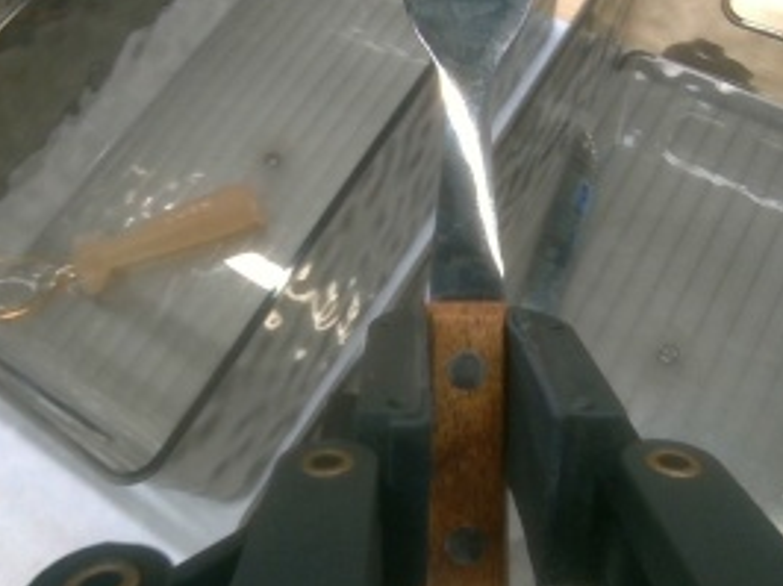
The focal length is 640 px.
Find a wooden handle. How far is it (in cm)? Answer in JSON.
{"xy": [225, 213], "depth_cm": 26.3}
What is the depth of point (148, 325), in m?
0.261
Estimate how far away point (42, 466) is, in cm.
24.5
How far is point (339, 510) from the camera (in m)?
0.061
